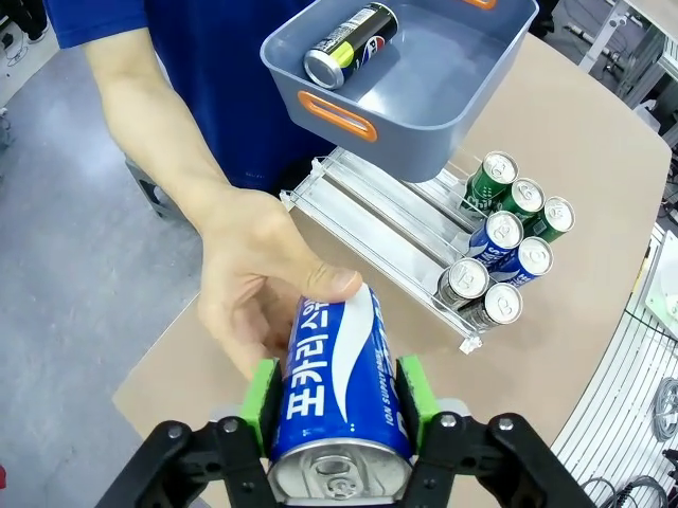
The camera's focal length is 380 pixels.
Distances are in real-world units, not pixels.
Measured point to point, point (106, 486) and point (418, 52) are 1.811 m apart.
Depth-wise, of point (285, 73) and point (50, 92), the nearer is point (285, 73).
The estimated depth of point (418, 52) from the camera is 0.401 m.
By my estimate, point (106, 486) is 1.187 m from the camera.
Point (404, 255) is at a depth of 0.586 m.
Of point (557, 26) and point (88, 436), the more remote from the camera is point (557, 26).
Point (50, 92) lies at a distance from point (285, 73) of about 2.610 m.
